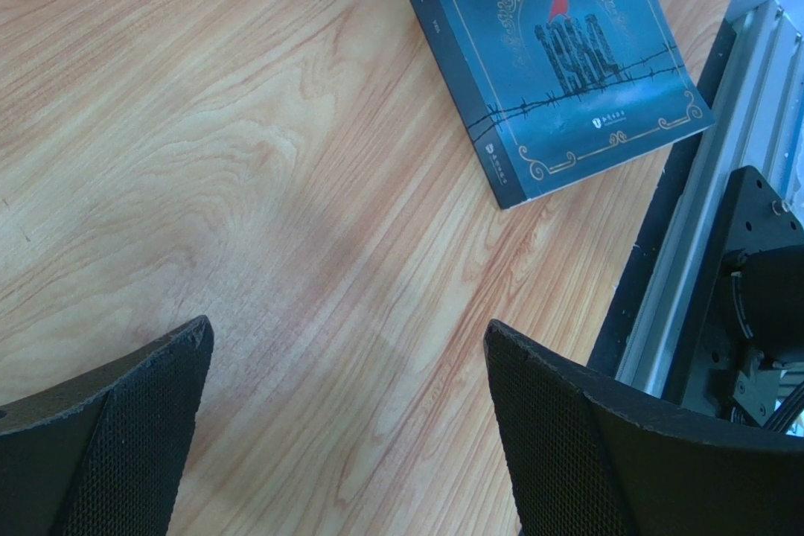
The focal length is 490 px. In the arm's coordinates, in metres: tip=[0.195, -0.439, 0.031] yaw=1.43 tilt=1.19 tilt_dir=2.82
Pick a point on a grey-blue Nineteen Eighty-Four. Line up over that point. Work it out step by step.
Grey-blue Nineteen Eighty-Four: at (569, 79)
Spot straight below the gripper: (317, 343)
Gap right in the picture ≈ 0.118 m
Gap up in the picture ≈ 0.134 m
Picture right, in the arm's axes = (cos(yaw), sin(yaw)) = (cos(1.43), sin(1.43)) = (0.140, 0.990)
Picture up, in the arm's axes = (-sin(yaw), cos(yaw)) = (-0.990, 0.140)
Move = gap right × picture right + gap up × picture up = 0.118 × (0.140, 0.990) + 0.134 × (-0.990, 0.140) = (-0.116, 0.136) m
New position = tip + move = (0.195, -0.439) + (-0.116, 0.136) = (0.079, -0.303) m
Length of the move = √((-0.116)² + 0.136²) = 0.179 m
Lined up before the move (within 0.02 m)? 0.179 ≥ 0.02, so no
